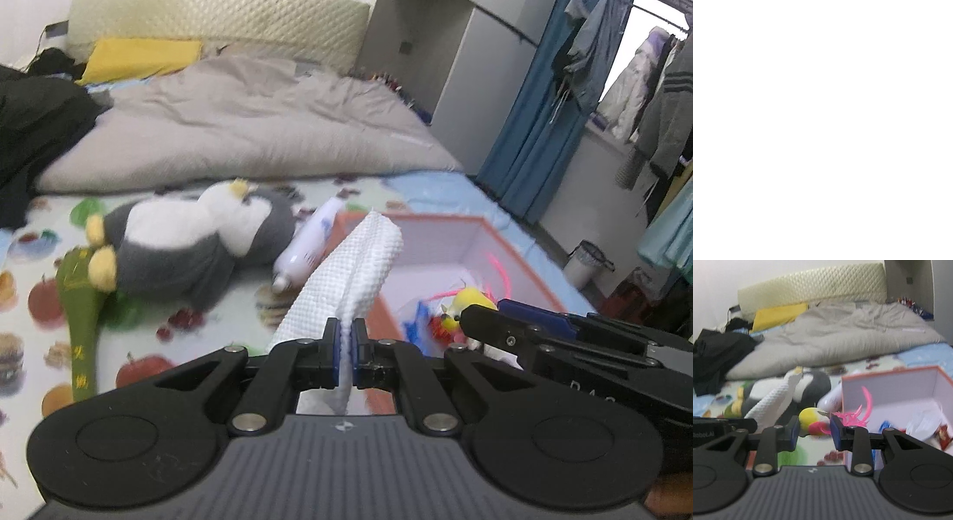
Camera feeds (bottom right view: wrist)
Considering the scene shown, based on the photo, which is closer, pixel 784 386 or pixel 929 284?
pixel 784 386

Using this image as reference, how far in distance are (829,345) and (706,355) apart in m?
0.636

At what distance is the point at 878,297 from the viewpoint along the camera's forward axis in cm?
171.8

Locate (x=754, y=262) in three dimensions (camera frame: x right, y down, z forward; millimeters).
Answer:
(-829, -1570, 1510)

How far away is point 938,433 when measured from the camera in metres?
0.340

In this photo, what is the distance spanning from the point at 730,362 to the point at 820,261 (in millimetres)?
1629

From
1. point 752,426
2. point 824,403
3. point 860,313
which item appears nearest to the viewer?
point 752,426

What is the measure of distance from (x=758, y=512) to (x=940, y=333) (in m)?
2.229

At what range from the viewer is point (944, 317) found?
1464 millimetres

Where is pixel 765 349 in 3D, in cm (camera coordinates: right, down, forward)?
(-33.1, -23.1, 91.4)

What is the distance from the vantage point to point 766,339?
1.122 meters

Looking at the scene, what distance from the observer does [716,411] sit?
605mm

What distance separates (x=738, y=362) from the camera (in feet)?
2.755

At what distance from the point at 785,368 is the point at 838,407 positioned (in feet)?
1.098

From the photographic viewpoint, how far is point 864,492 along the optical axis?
0.046 meters

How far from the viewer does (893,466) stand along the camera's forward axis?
57 mm

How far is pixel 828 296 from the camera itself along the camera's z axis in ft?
5.695

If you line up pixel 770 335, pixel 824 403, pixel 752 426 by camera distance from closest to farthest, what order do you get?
pixel 752 426
pixel 824 403
pixel 770 335

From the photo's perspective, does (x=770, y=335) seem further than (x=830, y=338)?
Yes

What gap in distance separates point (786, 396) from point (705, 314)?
226.5cm

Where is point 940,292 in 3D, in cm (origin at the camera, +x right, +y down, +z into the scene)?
(131.0, -102.7, 128.8)

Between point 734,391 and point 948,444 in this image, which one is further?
point 734,391

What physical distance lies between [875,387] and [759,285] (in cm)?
194.1
